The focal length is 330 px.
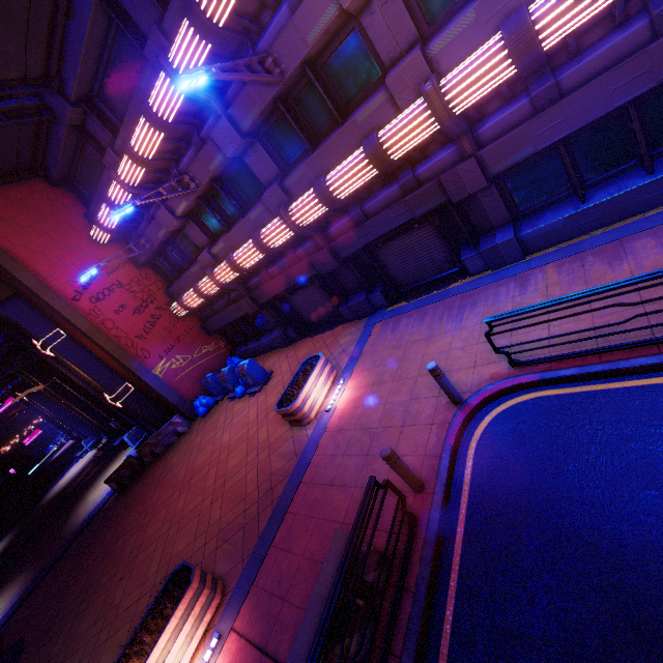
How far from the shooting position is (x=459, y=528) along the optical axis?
500cm

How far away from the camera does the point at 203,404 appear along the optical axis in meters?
15.8

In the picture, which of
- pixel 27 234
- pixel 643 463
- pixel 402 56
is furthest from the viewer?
pixel 27 234

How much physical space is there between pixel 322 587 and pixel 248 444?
22.7 feet

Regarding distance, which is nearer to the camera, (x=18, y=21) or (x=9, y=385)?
(x=18, y=21)

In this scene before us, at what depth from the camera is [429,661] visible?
4.09 metres

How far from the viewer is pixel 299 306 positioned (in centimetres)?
1455

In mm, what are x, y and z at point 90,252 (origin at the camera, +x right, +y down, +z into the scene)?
(-11001, -3620, 15141)

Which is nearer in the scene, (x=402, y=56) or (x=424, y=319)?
(x=402, y=56)

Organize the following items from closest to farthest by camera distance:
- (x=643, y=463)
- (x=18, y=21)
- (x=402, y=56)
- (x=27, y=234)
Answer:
1. (x=643, y=463)
2. (x=402, y=56)
3. (x=18, y=21)
4. (x=27, y=234)

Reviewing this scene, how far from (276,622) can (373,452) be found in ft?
10.8

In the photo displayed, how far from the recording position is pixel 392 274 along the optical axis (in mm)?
11523

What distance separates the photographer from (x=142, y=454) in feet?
51.2

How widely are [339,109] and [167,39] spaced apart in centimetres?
483

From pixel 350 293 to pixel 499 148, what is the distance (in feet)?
21.7

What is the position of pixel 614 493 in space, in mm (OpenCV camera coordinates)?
(3546, 2029, 4148)

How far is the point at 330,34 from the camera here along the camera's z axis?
296 inches

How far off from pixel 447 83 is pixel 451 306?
202 inches

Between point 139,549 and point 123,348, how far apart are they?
8.42 meters

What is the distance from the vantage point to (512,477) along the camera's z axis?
16.6 feet

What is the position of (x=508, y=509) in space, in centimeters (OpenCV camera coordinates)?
(255, 256, 478)

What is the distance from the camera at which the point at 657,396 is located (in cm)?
464
